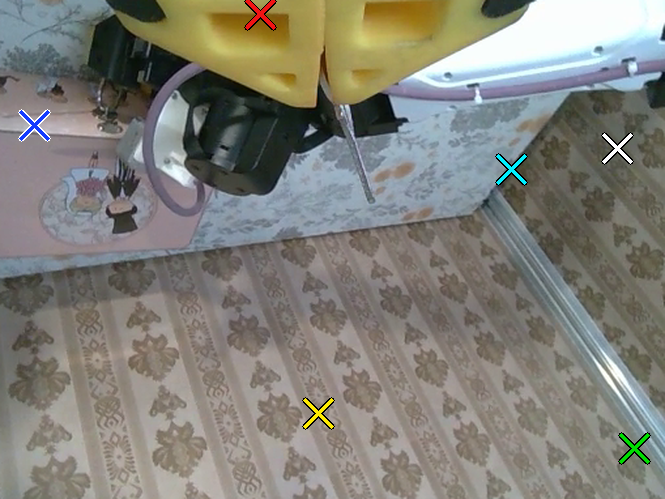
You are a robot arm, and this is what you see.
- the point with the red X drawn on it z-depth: 7.5 cm
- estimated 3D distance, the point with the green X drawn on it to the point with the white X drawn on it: 54.1 cm
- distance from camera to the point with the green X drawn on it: 89.3 cm
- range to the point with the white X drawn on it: 91.9 cm
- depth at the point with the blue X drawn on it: 43.7 cm
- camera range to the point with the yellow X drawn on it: 73.9 cm
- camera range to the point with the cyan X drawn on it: 112.2 cm
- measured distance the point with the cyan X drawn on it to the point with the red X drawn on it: 113.1 cm
